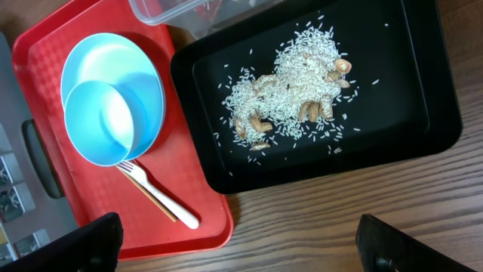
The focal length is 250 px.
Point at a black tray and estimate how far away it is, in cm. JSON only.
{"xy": [403, 110], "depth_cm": 26.5}
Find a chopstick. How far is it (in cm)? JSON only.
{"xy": [160, 205], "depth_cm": 38.2}
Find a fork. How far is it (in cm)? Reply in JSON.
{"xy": [136, 172], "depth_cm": 38.2}
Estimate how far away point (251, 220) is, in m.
0.348
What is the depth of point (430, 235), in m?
0.284
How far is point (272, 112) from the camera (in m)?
0.305
